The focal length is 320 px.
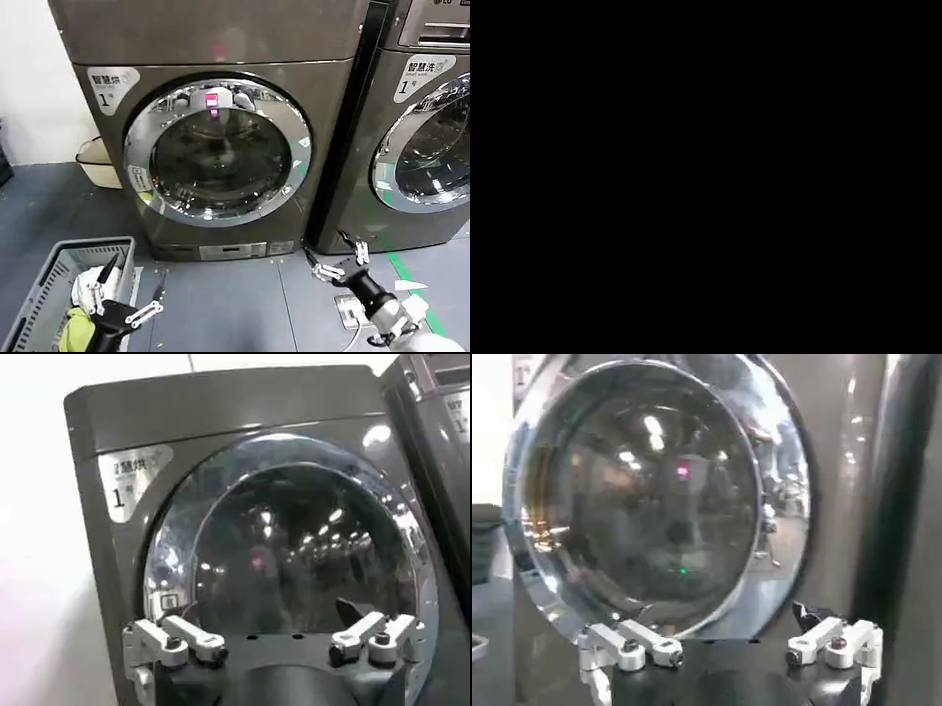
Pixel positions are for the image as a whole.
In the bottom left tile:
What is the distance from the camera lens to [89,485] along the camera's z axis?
21.59 inches

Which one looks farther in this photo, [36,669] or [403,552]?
[36,669]

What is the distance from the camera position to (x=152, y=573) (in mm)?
499

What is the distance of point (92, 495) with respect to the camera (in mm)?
545

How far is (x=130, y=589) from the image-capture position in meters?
0.511

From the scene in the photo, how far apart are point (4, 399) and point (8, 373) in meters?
0.116

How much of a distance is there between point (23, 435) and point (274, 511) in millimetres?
1160

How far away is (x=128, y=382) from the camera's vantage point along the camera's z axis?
587mm

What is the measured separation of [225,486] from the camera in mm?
553

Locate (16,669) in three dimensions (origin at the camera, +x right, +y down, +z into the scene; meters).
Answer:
(-0.713, 0.460, 1.074)

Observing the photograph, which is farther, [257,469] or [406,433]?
[406,433]

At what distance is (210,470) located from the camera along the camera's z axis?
1.800ft

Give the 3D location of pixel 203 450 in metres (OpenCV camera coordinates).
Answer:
(-0.055, -0.141, 0.571)

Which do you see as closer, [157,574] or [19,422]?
[157,574]

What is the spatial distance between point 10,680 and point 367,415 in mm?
1323

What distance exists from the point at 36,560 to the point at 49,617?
208 millimetres

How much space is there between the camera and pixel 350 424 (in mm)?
683

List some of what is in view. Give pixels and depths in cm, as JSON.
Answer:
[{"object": "door", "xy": [284, 546], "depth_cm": 60.7}]
